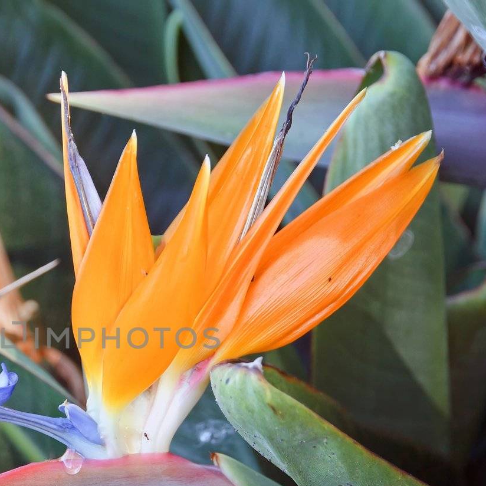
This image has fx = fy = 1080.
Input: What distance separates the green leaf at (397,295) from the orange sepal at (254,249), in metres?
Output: 0.127
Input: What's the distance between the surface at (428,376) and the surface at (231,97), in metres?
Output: 0.138
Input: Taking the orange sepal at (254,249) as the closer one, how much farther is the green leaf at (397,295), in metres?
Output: 0.103
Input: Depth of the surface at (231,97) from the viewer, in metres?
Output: 0.433
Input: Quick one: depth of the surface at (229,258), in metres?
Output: 0.322
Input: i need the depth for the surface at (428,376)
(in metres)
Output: 0.436
